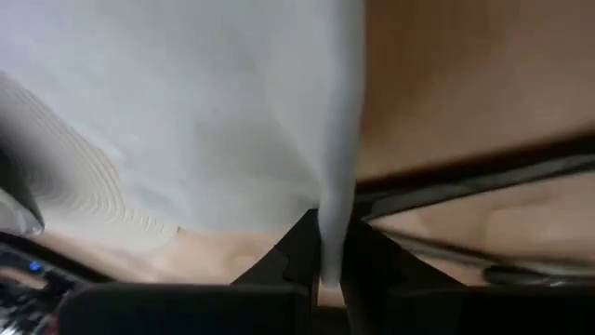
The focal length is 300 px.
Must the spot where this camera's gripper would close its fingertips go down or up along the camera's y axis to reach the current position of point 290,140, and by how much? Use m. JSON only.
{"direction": "up", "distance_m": 0.029}

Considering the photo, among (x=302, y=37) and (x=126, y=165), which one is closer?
(x=302, y=37)

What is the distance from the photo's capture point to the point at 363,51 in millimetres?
76

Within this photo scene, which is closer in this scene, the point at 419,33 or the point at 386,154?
the point at 419,33

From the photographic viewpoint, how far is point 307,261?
0.066 m

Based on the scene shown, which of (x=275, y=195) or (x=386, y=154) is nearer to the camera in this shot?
(x=386, y=154)

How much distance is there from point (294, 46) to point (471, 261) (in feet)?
0.393

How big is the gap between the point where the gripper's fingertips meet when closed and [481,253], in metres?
0.072

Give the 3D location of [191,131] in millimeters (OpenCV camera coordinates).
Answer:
(-41, -14, 113)

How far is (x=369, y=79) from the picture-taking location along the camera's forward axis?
0.082 m

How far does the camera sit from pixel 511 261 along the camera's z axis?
0.127 meters

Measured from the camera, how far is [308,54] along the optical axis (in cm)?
8.0

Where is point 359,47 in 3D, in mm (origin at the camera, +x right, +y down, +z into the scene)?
(15, -30, 75)

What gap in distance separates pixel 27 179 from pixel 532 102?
26.1 centimetres

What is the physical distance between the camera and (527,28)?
0.208 feet

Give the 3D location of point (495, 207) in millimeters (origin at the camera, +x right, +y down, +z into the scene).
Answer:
(69, 13, 106)

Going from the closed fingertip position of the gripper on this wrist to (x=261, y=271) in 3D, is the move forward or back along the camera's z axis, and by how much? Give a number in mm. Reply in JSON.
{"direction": "back", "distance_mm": 47}

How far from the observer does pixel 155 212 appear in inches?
7.15

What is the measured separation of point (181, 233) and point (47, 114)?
9.6cm

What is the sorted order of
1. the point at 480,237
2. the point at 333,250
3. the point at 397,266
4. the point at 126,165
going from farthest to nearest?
1. the point at 126,165
2. the point at 480,237
3. the point at 333,250
4. the point at 397,266

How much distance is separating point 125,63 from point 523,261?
17.1 cm

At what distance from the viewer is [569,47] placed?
0.210 feet

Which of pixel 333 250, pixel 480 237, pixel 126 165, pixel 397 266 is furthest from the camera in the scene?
pixel 126 165

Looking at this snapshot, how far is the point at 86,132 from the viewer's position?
13.4cm

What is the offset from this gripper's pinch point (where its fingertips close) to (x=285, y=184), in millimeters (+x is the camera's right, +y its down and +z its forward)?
(-16, -13, 9)

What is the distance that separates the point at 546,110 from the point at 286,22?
0.228 feet

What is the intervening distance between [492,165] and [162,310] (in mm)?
96
